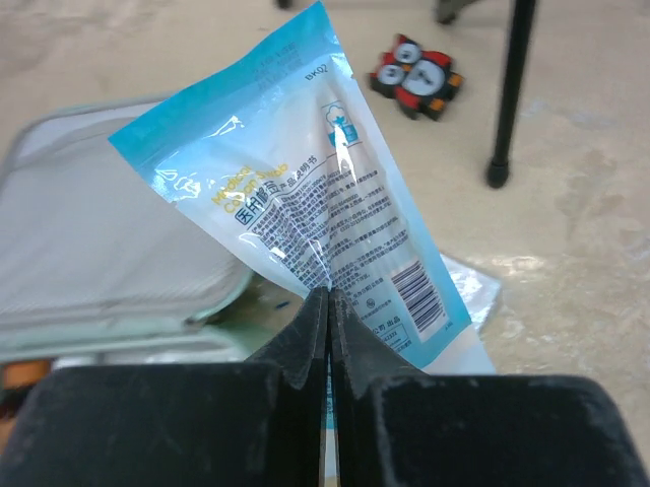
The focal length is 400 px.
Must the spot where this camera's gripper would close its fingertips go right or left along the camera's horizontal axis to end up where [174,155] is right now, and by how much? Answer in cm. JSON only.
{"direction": "left", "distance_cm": 5.4}

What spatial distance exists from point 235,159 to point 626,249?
0.300 metres

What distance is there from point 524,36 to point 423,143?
126mm

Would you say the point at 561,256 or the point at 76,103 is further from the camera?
the point at 76,103

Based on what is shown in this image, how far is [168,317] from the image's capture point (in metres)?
0.259

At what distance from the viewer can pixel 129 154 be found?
0.436ft

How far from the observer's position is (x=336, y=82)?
151 millimetres

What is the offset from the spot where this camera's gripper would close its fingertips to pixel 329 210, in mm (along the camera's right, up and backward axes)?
(0, 33, -1)

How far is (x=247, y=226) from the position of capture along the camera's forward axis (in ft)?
0.479

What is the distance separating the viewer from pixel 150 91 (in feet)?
1.251

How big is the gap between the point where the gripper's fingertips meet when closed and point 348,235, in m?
0.025

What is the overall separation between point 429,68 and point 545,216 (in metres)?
0.150

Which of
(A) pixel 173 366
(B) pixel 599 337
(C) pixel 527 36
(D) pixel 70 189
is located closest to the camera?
(A) pixel 173 366

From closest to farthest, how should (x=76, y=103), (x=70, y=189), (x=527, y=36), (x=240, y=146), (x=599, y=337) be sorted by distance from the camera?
(x=240, y=146), (x=527, y=36), (x=599, y=337), (x=70, y=189), (x=76, y=103)

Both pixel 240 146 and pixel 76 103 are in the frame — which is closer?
pixel 240 146

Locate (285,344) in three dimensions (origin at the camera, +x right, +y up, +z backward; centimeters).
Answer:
(-1.1, -2.1, -9.1)

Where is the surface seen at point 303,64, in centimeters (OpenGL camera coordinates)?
(-1.1, 6.9, -14.7)

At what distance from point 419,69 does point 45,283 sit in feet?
1.074

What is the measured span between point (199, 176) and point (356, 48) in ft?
0.890

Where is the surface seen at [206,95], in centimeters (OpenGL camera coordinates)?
(-4.4, 5.4, -13.9)

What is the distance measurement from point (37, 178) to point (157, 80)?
0.139 metres

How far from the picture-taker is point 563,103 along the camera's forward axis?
32.0 centimetres

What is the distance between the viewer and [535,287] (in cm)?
30.4

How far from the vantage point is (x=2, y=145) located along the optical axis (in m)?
0.400

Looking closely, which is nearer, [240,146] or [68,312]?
[240,146]

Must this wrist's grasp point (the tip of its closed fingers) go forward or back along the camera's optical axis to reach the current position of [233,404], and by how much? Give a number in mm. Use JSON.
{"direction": "back", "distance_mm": 118}

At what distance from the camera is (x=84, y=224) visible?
30.0 cm
